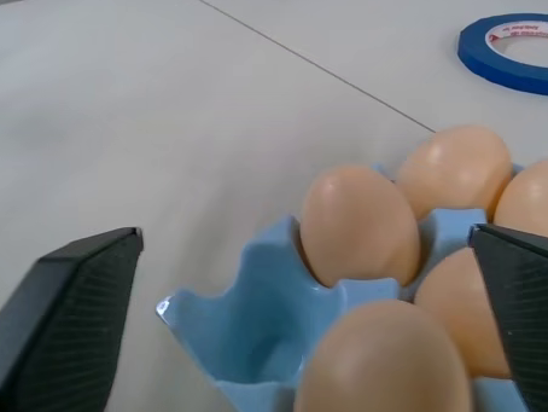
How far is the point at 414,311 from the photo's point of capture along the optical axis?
121 millimetres

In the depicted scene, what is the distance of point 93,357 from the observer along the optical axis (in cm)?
7.4

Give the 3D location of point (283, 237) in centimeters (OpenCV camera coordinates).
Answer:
(0.3, 1.1, 16.6)

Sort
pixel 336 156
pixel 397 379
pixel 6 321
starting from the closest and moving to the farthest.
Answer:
pixel 6 321 → pixel 397 379 → pixel 336 156

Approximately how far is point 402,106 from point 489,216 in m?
0.14

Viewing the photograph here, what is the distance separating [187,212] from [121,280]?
14.6cm

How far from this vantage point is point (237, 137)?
0.934 ft

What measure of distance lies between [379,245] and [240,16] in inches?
13.64

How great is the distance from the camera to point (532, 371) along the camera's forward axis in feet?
0.25

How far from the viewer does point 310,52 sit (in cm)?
37.1

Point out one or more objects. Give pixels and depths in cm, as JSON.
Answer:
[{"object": "egg", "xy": [386, 401], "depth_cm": 10.5}]

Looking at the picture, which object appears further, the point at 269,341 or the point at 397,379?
the point at 269,341

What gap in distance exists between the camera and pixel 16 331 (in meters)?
0.06

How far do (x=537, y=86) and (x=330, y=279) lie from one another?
229 mm

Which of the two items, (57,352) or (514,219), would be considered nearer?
(57,352)

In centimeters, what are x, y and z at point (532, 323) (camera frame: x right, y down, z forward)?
(4.3, 2.0, 7.8)

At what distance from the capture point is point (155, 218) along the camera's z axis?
232 mm

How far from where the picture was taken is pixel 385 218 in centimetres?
16.0
